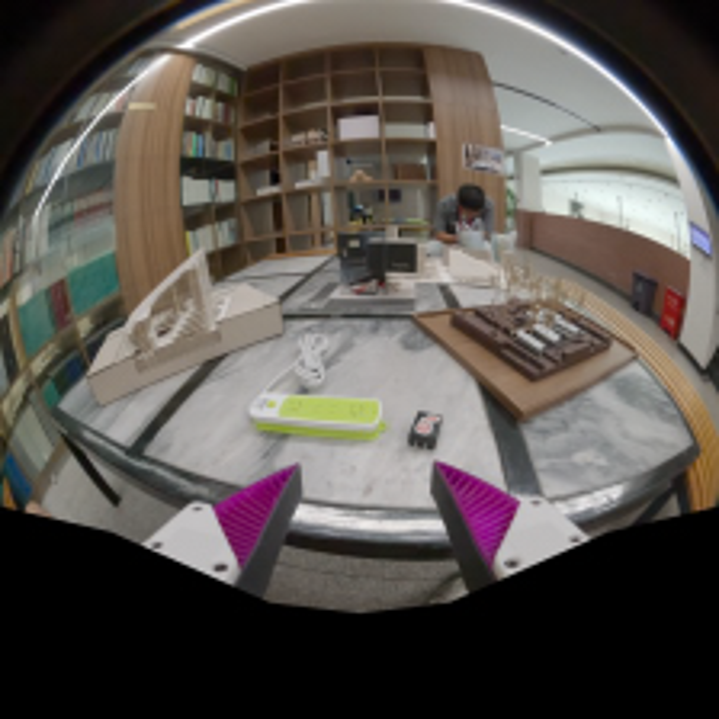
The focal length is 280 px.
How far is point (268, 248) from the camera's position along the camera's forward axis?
11.887 feet

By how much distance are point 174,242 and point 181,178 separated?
0.641 m

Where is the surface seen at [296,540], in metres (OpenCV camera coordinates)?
(-0.072, 0.207, 0.265)

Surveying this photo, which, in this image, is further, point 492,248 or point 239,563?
point 492,248

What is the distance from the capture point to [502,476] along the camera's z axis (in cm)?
30.3

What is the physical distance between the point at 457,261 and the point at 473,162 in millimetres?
2009

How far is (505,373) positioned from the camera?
0.494 meters

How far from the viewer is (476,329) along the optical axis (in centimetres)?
60.5

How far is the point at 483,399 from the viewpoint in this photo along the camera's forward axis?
0.443m

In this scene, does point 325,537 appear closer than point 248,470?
Yes

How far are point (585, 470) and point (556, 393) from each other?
0.183 m

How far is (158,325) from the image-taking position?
590mm

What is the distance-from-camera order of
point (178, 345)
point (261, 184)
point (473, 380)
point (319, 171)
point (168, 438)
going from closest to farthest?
point (168, 438) < point (473, 380) < point (178, 345) < point (319, 171) < point (261, 184)

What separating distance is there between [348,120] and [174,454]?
3.353 meters

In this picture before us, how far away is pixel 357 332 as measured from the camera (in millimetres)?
699

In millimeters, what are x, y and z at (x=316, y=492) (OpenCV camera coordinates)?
(-53, 160, 307)

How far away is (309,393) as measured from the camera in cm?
48.7

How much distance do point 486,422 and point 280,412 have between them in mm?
311

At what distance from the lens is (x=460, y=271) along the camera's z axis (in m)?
1.201

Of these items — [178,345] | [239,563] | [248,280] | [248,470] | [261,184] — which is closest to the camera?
[239,563]

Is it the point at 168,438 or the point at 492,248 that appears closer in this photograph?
the point at 168,438

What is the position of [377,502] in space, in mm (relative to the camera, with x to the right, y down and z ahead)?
(20, 165, 293)

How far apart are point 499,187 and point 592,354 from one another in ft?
8.799
